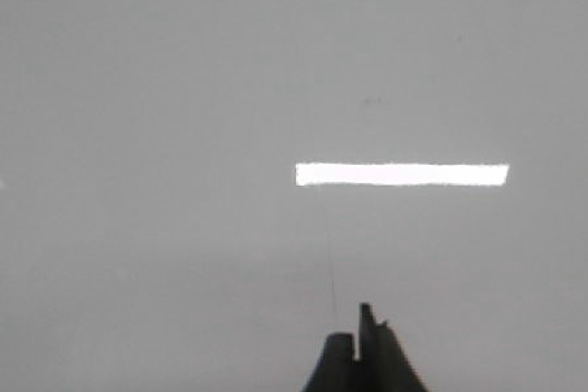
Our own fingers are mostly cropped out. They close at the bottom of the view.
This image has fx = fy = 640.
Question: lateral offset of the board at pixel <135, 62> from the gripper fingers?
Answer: I'd say 4.5 inches to the left.

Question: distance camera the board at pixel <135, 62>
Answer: Somewhere near 12.7 inches.

